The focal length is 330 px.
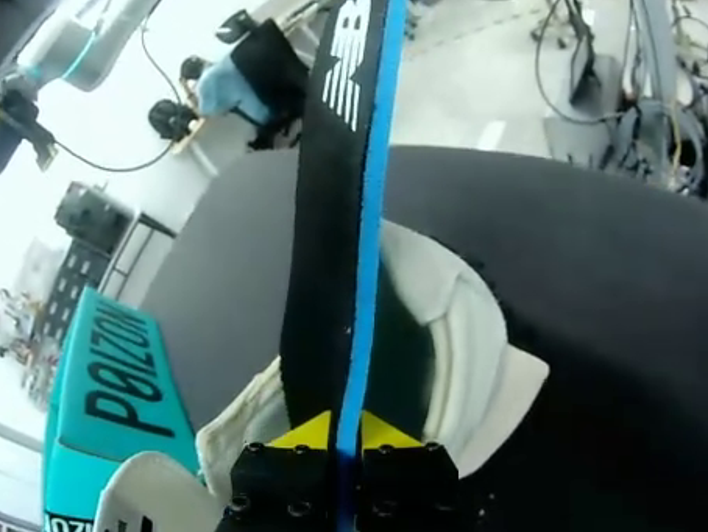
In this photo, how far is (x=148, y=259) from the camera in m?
2.580

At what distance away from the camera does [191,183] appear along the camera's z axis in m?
2.643

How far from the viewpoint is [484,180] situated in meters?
0.233

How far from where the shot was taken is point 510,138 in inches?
49.31

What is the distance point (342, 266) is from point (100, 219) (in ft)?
8.518

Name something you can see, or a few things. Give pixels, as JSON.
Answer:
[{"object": "insole", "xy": [334, 172]}, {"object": "white shoe", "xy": [495, 376]}]

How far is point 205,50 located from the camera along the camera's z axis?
2.322m

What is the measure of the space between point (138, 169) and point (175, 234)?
68.7 centimetres

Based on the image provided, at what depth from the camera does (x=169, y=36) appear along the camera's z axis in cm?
206.3

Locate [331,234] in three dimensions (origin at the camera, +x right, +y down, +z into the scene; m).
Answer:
(-0.007, -0.010, 0.107)

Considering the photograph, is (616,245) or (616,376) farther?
(616,245)

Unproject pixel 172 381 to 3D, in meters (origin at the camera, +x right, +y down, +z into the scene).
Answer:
(-0.249, 0.154, 0.381)

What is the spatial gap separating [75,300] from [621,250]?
2912mm

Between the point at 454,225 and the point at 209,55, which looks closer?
the point at 454,225

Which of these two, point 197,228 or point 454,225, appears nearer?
point 454,225

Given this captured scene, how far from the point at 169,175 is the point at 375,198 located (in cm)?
299.9

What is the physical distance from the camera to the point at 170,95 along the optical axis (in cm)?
229.9

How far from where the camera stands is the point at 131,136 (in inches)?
86.23
